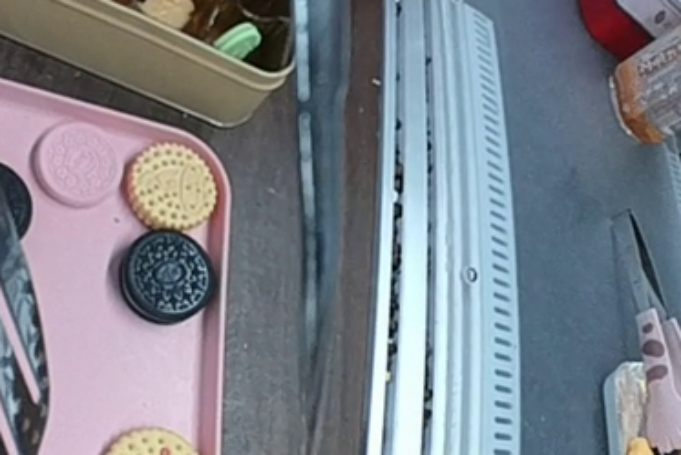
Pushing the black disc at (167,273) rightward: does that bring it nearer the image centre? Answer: yes
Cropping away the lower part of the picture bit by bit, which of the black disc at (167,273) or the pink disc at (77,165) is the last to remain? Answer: the pink disc
